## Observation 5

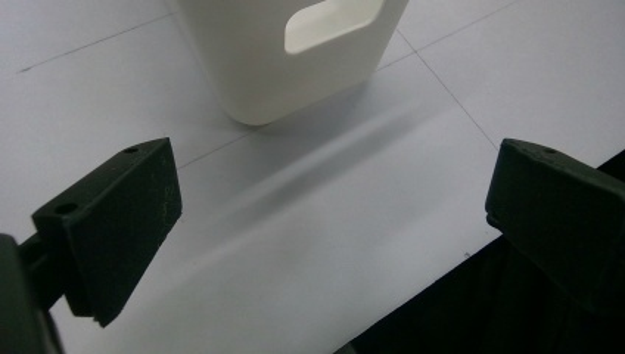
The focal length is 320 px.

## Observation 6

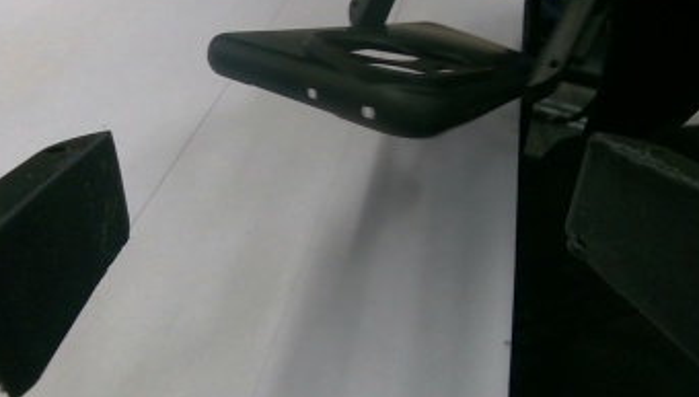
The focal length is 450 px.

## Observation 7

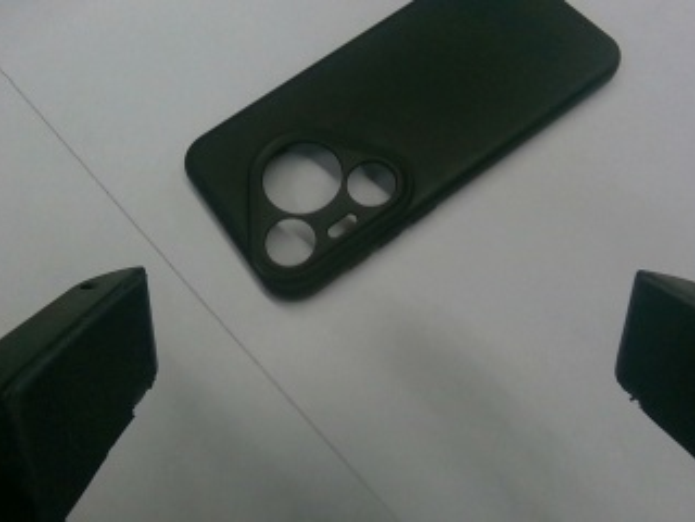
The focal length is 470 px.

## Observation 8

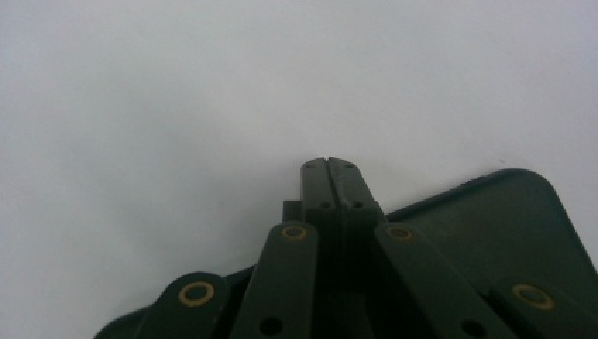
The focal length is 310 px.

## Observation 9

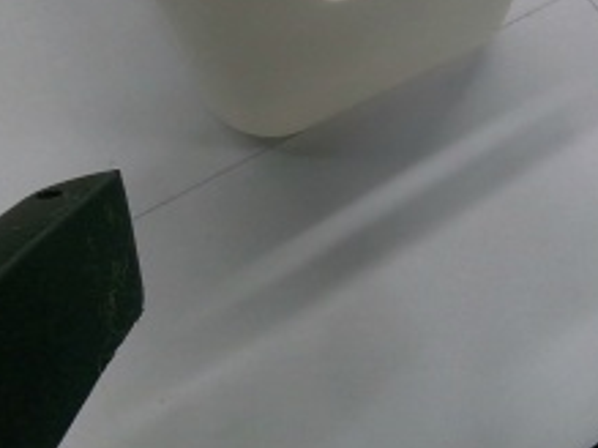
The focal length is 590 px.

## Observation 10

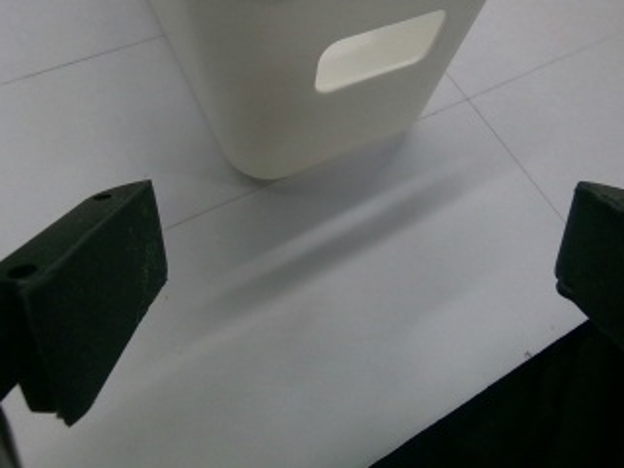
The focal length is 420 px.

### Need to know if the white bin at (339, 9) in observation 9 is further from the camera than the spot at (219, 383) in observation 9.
no

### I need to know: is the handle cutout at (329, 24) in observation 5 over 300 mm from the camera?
no

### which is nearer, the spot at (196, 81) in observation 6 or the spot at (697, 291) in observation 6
the spot at (697, 291) in observation 6

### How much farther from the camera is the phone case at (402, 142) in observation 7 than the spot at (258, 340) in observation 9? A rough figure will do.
30 mm

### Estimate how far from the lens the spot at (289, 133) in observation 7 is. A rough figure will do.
179 mm

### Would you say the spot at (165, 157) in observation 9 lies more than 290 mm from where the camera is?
no

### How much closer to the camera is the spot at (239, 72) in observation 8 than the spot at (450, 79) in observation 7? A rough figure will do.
65 mm

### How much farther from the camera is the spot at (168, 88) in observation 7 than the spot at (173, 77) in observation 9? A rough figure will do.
28 mm

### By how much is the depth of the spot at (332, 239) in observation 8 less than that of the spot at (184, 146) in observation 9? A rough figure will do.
92 mm

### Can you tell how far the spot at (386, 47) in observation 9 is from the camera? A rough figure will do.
136 mm

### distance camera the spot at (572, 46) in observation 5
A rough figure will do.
197 mm

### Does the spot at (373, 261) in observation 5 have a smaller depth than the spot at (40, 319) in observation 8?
no

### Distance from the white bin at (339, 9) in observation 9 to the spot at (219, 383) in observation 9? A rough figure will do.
89 mm

